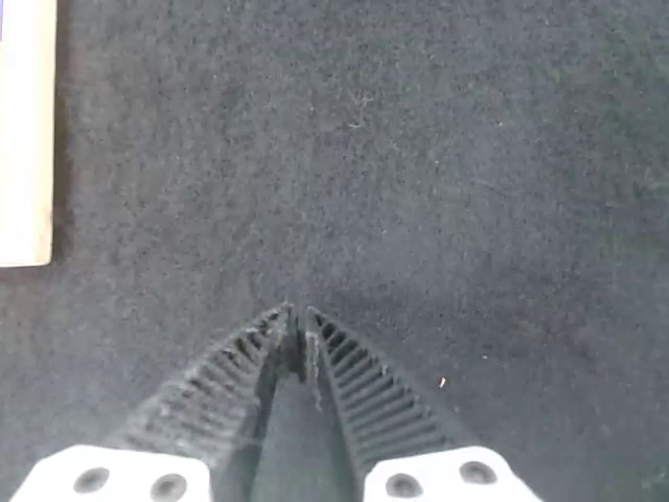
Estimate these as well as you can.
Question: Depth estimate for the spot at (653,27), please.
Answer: 16.0 cm

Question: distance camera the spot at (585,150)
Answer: 15.7 cm

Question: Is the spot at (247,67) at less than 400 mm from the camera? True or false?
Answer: true

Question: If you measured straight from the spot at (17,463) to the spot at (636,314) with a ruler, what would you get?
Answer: 20.4 cm

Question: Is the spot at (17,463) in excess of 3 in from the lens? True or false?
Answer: true

